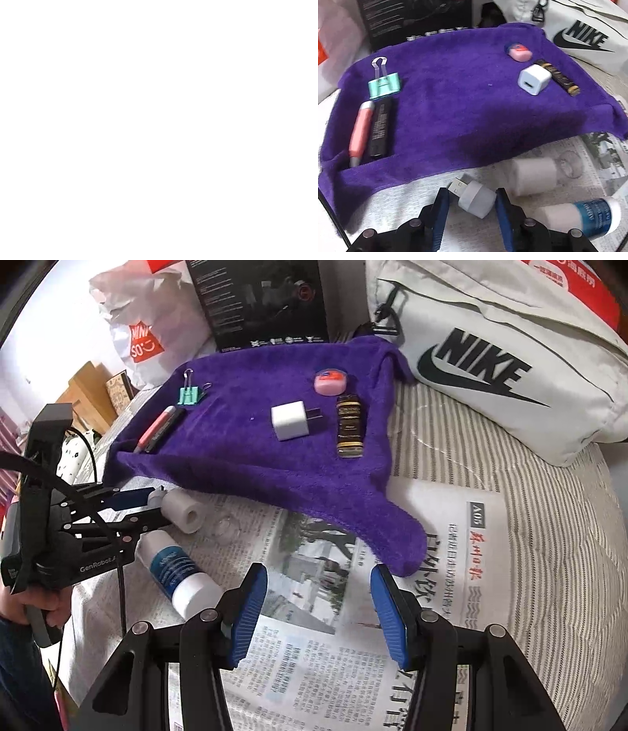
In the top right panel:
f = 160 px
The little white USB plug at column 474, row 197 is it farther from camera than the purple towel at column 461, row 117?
no
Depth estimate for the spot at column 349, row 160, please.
4.7 in
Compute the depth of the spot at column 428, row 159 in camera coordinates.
4.1 in
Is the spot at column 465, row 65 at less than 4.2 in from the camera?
no
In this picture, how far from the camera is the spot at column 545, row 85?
7.1 in
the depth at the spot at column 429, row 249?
2.2 in
